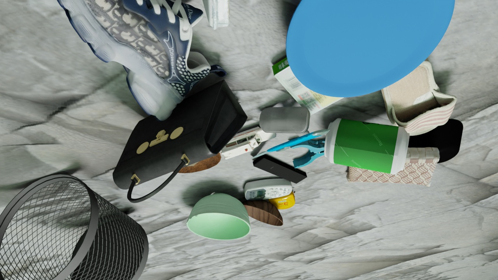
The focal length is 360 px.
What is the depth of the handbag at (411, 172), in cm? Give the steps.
Edges: (348, 167), (434, 171)
Physical size ≈ 19.1 cm
Apparent size = √((434 - 348)² + (171 - 167)²) = 86 px
Depth = focal length · physical size / apparent size = 360 · 19.1 / 86 = 80.0 cm
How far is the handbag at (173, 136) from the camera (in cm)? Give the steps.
Edges: (113, 179), (237, 98)
Physical size ≈ 20.8 cm
Apparent size = √((237 - 113)² + (179 - 98)²) = 148 px
Depth = focal length · physical size / apparent size = 360 · 20.8 / 148 = 50.6 cm
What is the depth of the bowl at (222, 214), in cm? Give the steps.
Edges: (186, 223), (250, 224)
Physical size ≈ 15.0 cm
Apparent size = √((250 - 186)² + (224 - 223)²) = 64 px
Depth = focal length · physical size / apparent size = 360 · 15.0 / 64 = 84.4 cm
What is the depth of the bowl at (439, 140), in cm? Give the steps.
Edges: (409, 147), (462, 124)
Physical size ≈ 12.9 cm
Apparent size = √((462 - 409)² + (147 - 124)²) = 58 px
Depth = focal length · physical size / apparent size = 360 · 12.9 / 58 = 80.1 cm
